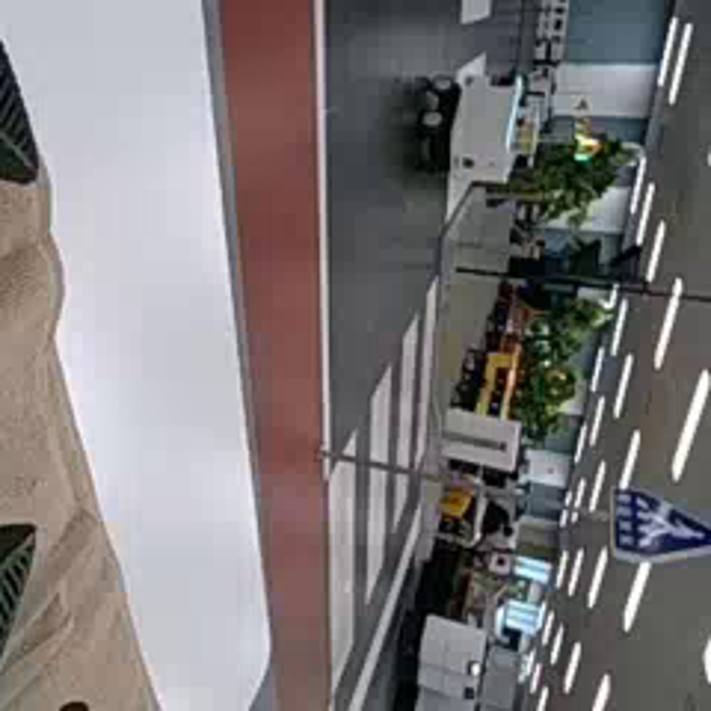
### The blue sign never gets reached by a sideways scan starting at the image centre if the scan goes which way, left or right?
left

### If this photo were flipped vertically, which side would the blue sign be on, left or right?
right

